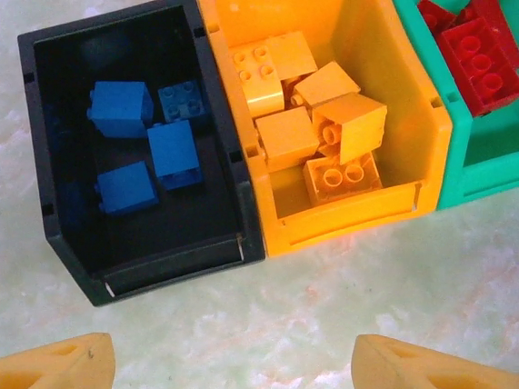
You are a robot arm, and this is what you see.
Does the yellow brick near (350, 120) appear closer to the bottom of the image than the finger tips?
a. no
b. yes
a.

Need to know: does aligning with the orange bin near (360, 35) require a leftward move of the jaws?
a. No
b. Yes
a.

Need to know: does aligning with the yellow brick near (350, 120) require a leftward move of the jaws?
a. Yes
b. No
b.

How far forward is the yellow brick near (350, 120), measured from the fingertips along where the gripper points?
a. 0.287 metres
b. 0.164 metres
b.

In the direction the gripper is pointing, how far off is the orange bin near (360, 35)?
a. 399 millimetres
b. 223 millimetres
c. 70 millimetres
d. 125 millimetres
b.

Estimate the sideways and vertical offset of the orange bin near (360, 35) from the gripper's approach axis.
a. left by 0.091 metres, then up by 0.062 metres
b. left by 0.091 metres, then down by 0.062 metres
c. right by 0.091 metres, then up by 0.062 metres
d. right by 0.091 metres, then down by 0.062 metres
c.

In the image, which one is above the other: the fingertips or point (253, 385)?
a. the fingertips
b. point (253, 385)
a.

